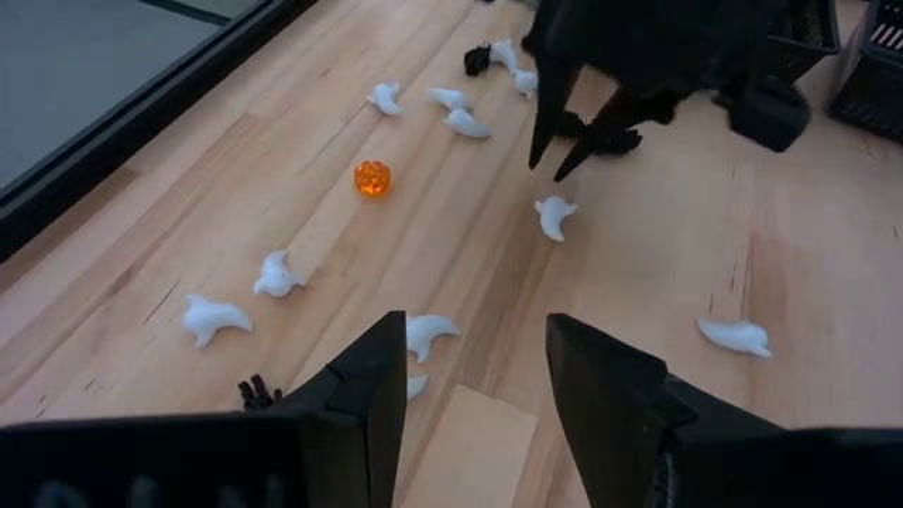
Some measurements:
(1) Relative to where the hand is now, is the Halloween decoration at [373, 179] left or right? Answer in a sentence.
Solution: Relative to the end effector, the Halloween decoration at [373, 179] falls on the left.
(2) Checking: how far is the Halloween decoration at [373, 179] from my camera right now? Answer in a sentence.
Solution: From where the picture was taken, the Halloween decoration at [373, 179] is about 28.3 cm away.
